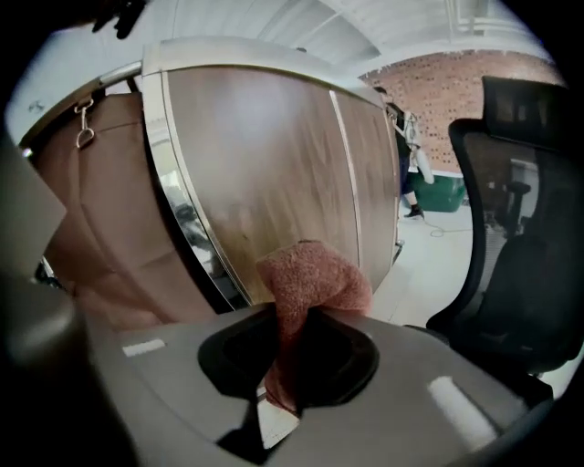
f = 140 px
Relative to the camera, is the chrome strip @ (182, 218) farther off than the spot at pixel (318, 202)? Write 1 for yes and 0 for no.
0
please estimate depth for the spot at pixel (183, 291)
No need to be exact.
It's 7 inches away.
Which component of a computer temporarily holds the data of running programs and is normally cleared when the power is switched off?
Random-access memory (RAM)
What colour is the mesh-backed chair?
The mesh-backed chair is black.
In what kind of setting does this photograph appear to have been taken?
An indoor room, possibly a workspace
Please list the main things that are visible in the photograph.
Cloth, gripper, wood-grain panels, chair, brown bag-like fabric with a metal clip, brick wall, person, green container
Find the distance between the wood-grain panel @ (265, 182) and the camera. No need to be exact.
Around 8 inches.
